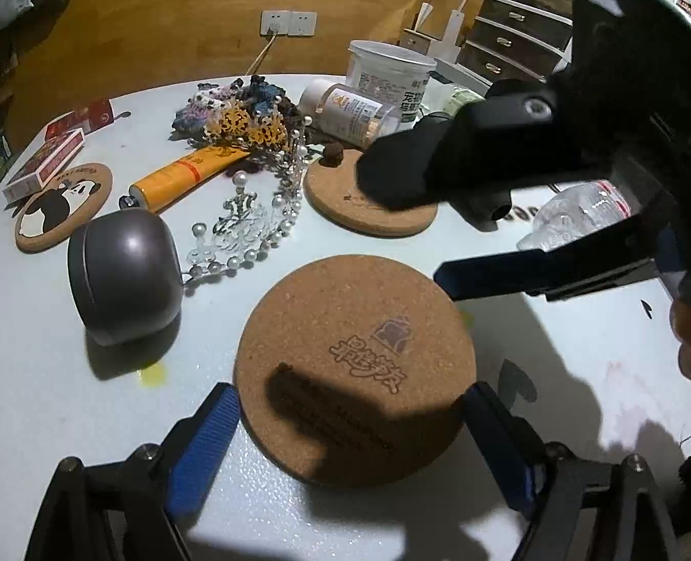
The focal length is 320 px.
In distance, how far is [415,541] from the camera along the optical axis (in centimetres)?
9.1

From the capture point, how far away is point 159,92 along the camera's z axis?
0.31m

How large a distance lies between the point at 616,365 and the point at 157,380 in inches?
11.62

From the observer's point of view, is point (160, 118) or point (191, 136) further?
point (160, 118)

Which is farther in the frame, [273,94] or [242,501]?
[273,94]

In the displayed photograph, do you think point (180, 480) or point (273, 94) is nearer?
point (180, 480)

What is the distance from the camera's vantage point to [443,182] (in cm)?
5.5

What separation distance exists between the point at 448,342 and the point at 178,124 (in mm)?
270

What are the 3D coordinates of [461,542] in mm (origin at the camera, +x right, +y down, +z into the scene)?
(50, 111, 91)

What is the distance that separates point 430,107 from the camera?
32.3cm

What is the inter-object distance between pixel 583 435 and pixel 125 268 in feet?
0.80

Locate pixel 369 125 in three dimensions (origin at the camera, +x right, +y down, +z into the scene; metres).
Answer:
(0.018, -0.124, 0.228)

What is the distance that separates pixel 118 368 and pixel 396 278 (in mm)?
134

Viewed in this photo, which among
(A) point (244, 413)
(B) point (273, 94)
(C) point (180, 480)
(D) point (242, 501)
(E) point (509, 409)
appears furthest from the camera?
(B) point (273, 94)

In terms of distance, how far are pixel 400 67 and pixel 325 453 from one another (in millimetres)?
292

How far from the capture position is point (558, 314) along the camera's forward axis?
0.602ft

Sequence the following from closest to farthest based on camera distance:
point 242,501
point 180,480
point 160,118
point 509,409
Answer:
point 180,480 < point 242,501 < point 509,409 < point 160,118

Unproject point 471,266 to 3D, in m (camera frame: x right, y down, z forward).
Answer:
(0.056, -0.007, 0.131)

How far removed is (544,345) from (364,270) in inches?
5.03

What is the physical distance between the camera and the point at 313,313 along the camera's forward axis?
12.4 cm

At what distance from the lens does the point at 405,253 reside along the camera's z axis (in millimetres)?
188

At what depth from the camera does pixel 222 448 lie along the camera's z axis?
3.64 inches

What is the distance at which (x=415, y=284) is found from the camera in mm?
132
